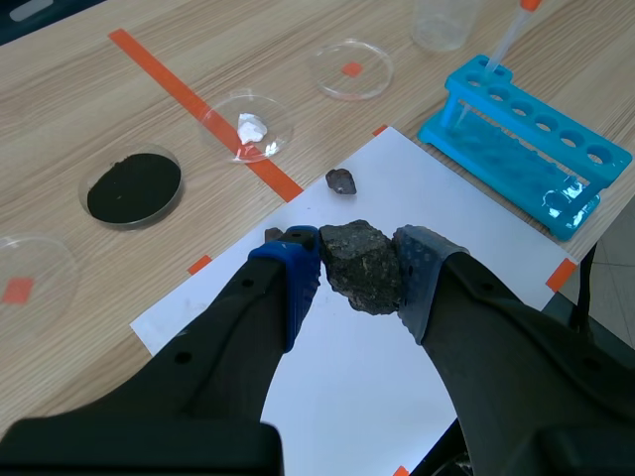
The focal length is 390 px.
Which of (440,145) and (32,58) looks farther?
(32,58)

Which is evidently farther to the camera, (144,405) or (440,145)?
(440,145)

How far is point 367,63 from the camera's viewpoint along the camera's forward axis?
437 mm

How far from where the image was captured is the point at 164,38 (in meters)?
0.45

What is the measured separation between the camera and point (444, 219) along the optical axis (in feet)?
1.12

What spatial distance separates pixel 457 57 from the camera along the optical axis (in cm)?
44.8

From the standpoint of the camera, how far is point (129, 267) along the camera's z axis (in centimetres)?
31.3

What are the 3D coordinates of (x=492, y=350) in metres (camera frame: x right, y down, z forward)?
(0.041, 0.026, 0.094)

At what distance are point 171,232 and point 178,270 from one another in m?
0.04

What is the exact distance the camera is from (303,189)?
0.35m

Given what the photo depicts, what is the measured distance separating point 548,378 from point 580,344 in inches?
0.41

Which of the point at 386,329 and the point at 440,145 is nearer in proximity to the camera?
the point at 386,329

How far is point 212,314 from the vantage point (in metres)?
0.09

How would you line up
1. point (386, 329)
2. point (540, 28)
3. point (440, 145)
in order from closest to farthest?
point (386, 329), point (440, 145), point (540, 28)

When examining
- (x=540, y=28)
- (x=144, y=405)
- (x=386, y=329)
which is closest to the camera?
(x=144, y=405)

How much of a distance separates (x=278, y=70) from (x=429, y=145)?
18.5 cm

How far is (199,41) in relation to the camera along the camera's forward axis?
1.476 ft

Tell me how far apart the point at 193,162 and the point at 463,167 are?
0.835ft

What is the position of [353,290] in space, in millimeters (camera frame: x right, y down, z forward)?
(12, 17, 146)

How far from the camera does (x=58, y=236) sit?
325mm

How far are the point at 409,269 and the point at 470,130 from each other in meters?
0.29

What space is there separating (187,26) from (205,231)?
0.29m

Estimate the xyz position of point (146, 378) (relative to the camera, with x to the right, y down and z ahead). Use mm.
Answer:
(-32, 25, 72)
